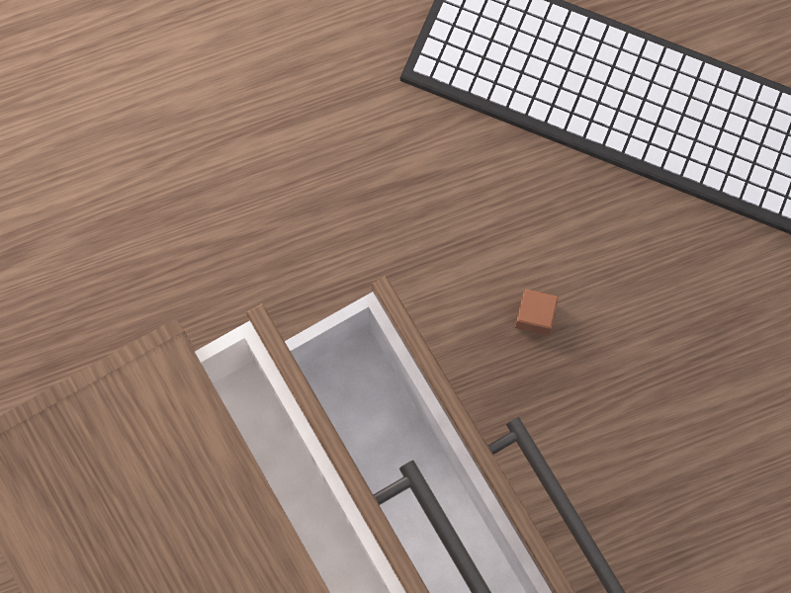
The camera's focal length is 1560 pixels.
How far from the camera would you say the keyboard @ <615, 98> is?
1.44 m
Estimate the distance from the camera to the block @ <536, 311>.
1.38 m
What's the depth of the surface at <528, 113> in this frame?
1.44 m
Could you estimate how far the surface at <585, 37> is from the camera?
1.45 m
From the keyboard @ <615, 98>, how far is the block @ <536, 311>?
0.22 m
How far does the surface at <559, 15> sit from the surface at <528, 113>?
0.10 m
